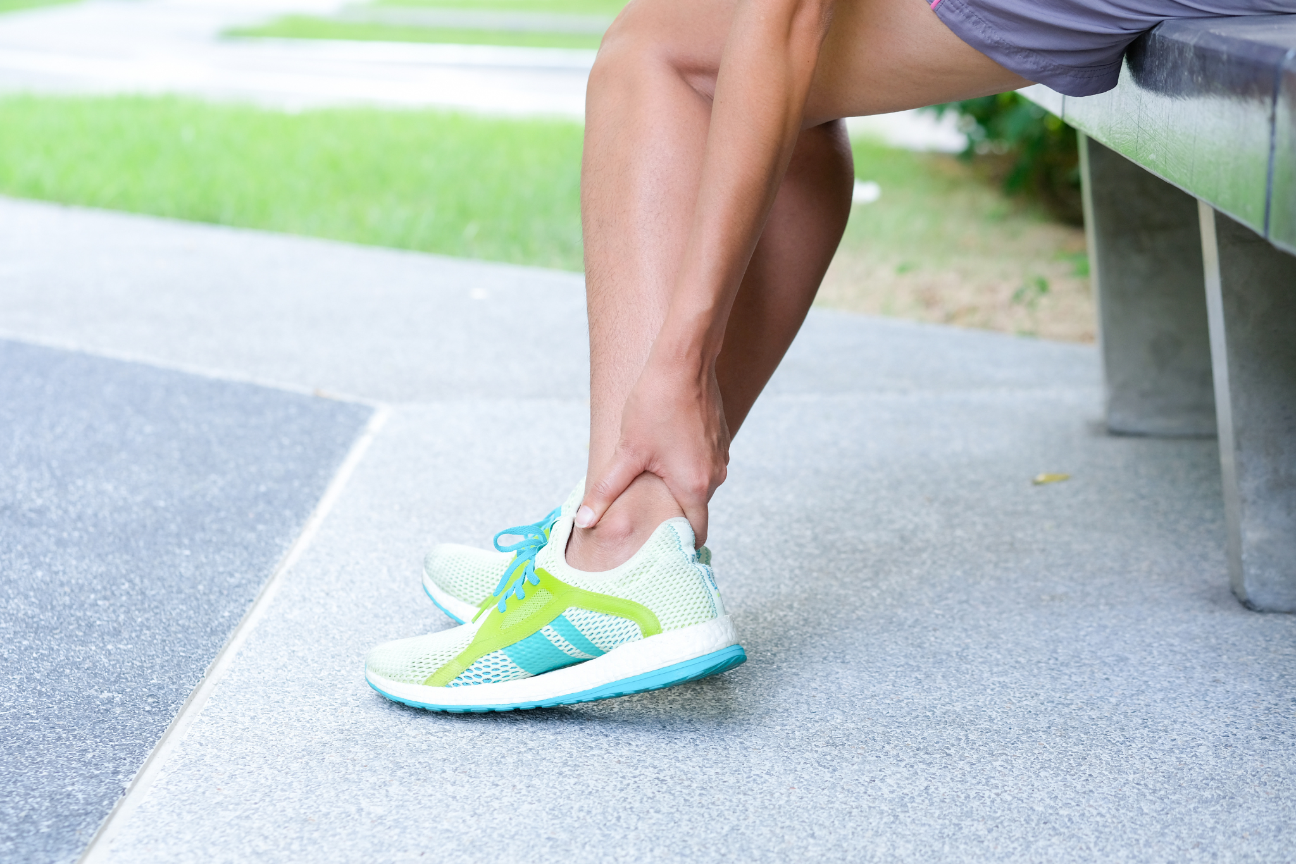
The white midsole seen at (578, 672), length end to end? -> Approx. 0.25 m
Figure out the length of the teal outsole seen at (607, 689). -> Approx. 0.25 m
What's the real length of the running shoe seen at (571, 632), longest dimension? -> Approx. 0.25 m
